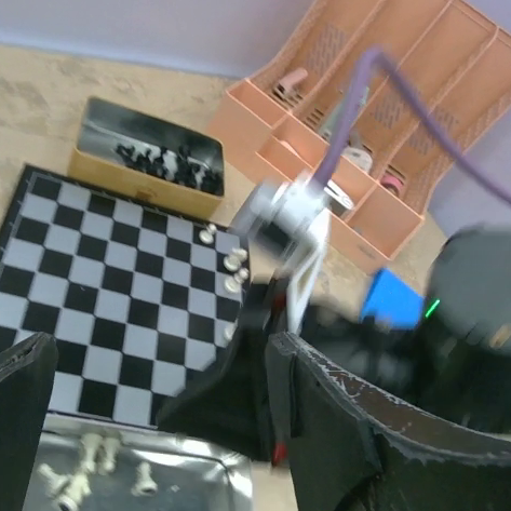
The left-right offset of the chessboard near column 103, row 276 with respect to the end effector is 8cm left.
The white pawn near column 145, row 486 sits 29cm from the gripper's fingertips.
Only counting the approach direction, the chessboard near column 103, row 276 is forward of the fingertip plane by 23cm.
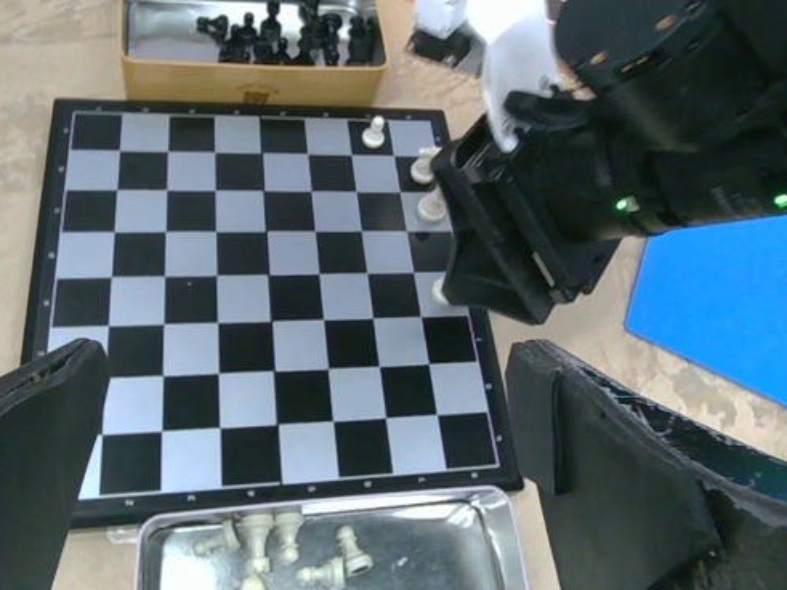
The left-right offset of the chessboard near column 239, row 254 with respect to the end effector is 6cm left.
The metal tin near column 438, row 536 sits 28cm from the gripper's fingertips.
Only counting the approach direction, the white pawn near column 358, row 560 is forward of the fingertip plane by 4cm.
